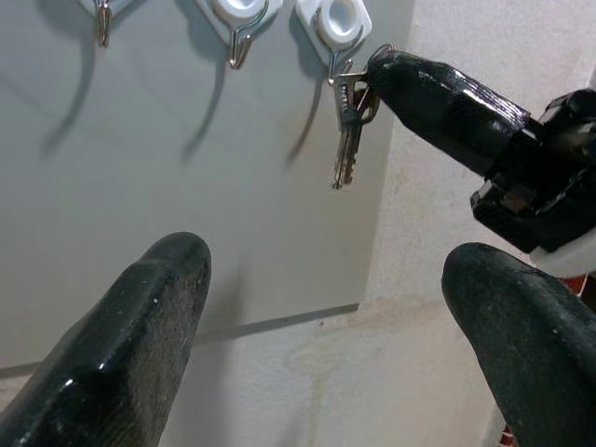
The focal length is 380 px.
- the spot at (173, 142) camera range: 19 cm.
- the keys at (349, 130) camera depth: 19 cm.
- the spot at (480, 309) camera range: 8 cm.
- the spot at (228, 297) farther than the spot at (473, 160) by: 9 cm.
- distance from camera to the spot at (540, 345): 7 cm.
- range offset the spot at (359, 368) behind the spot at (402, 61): 17 cm.
